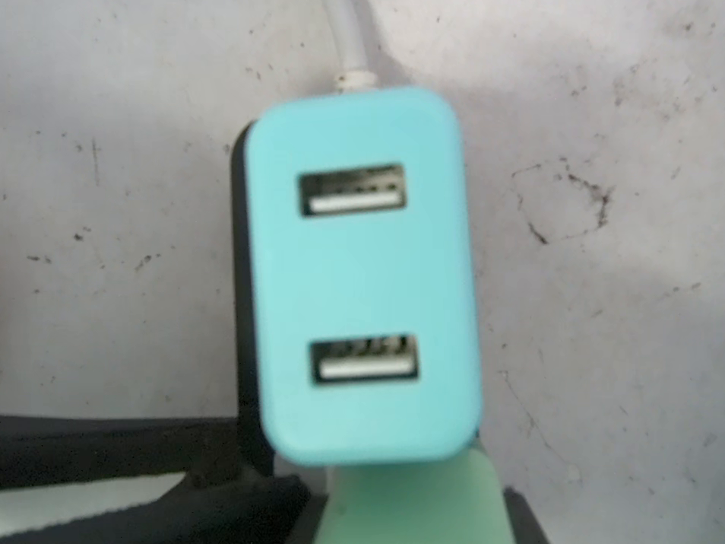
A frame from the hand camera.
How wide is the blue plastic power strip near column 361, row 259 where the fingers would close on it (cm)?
Roughly 2.5 centimetres.

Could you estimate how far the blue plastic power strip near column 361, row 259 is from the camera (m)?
Roughly 0.057 metres.

